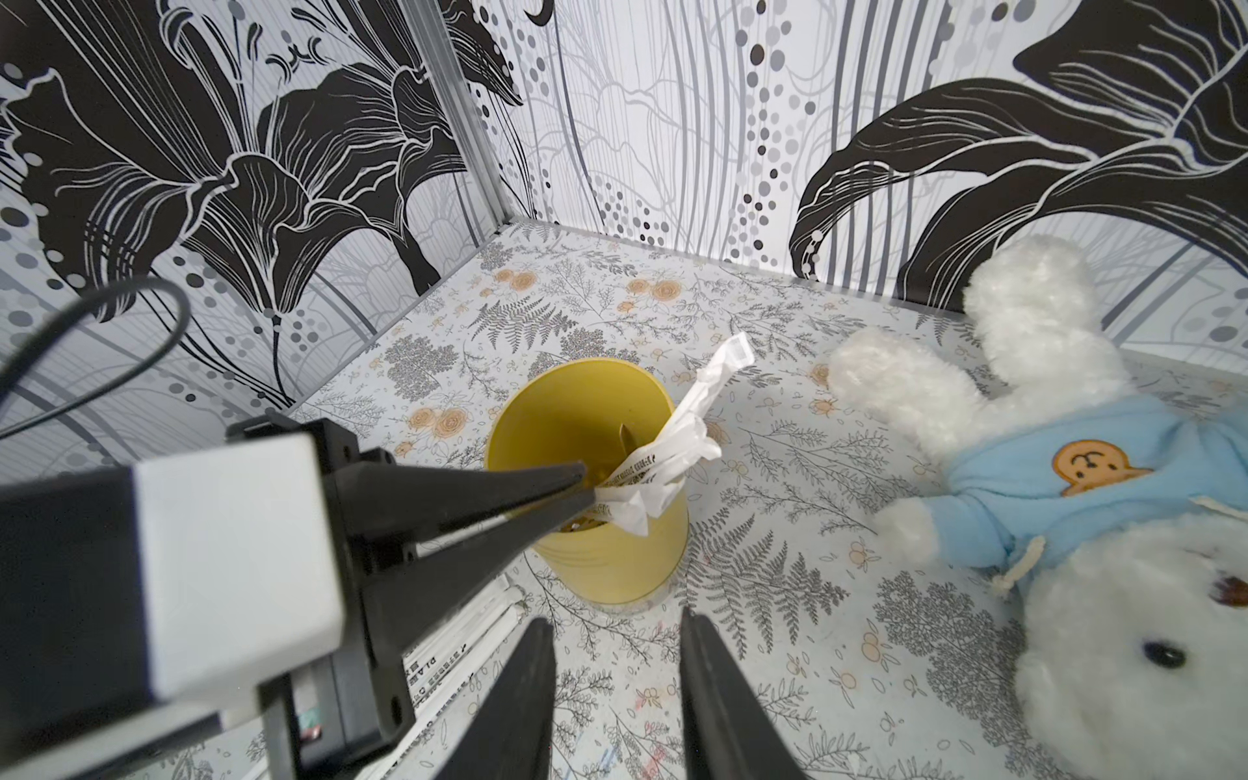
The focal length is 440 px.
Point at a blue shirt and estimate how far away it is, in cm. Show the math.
Position in the image: (1115, 464)
Edges: (1074, 414), (1108, 530)
Size in the image = sqrt((1108 - 1074)^2 + (530 - 414)^2) = 121 px
True size: about 6.4 cm
Distance = focal length * true size / size in the image = 440 * 6.4 / 121 = 23.3 cm
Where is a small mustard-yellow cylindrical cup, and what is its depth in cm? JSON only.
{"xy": [561, 420], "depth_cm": 31.3}
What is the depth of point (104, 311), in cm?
45.8
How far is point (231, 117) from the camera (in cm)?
48.9
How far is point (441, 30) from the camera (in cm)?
62.1
